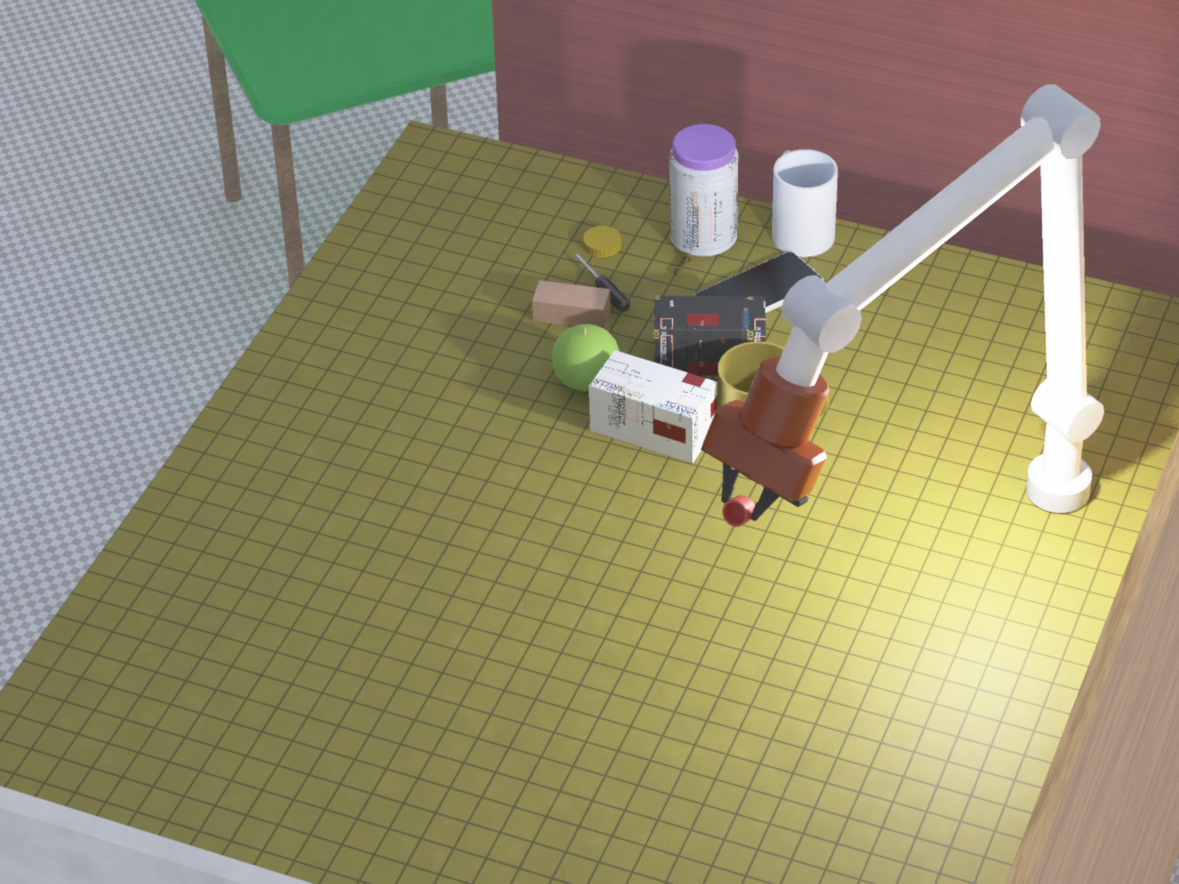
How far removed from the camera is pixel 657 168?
4.239m

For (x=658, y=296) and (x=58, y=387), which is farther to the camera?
(x=58, y=387)

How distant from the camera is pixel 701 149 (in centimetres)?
365.7

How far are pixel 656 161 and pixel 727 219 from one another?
1.773ft

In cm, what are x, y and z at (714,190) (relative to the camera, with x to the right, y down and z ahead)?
(14.9, -30.0, 366.7)

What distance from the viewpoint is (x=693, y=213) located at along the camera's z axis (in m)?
3.692

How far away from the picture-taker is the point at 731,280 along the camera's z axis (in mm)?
3697

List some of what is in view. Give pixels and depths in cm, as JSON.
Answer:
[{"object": "cap", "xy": [602, 241], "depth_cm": 375.0}, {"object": "block", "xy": [571, 304], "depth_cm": 363.5}]

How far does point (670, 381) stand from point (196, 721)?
0.670 meters

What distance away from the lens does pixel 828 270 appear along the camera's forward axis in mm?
3719

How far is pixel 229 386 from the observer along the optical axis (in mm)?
3590

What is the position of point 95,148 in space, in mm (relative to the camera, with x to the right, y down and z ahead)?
(-865, -514, 5402)

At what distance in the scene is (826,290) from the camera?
2.965 metres

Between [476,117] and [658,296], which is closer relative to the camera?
[658,296]

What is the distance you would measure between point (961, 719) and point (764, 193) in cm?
119.2

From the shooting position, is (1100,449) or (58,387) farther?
(58,387)

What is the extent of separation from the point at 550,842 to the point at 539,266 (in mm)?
895

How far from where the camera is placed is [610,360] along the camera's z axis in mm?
3502
